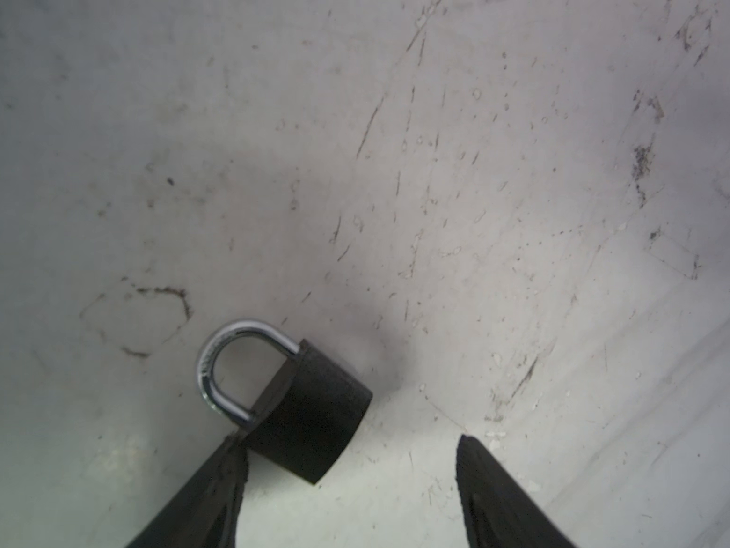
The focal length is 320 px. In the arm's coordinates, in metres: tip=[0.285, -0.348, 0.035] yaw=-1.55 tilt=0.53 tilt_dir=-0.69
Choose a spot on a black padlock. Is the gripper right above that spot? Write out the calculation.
Black padlock: pixel (310, 423)
Where the gripper would land: (347, 452)
Error right in the image ≈ -0.012 m
Error up in the image ≈ 0.011 m
Image right, in the arm's axes = (cos(yaw), sin(yaw)) = (cos(-1.55), sin(-1.55)) = (0.021, -1.000)
Image up, in the arm's axes = (-sin(yaw), cos(yaw)) = (1.000, 0.021)
Move = error right · image right + error up · image up = -0.012 · (0.021, -1.000) + 0.011 · (1.000, 0.021) = (0.011, 0.012) m
Target = tip + move = (0.285, -0.348) + (0.011, 0.012) = (0.296, -0.336) m
Distance to move = √(0.011² + 0.012²) = 0.016 m
Lined up (within 0.02 m)? 0.016 < 0.02, so yes
